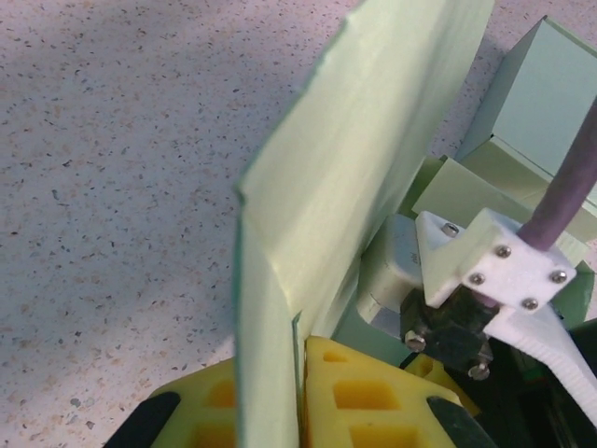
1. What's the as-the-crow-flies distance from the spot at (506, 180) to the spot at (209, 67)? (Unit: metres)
Around 0.212 metres.
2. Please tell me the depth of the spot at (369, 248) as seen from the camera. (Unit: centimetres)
Around 12.4 centimetres.
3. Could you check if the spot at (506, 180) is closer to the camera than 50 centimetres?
Yes.
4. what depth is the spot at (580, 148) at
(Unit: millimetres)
Around 76 millimetres.
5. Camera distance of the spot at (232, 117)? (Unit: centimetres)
Around 23.2 centimetres.
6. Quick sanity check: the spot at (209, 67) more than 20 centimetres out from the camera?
Yes.
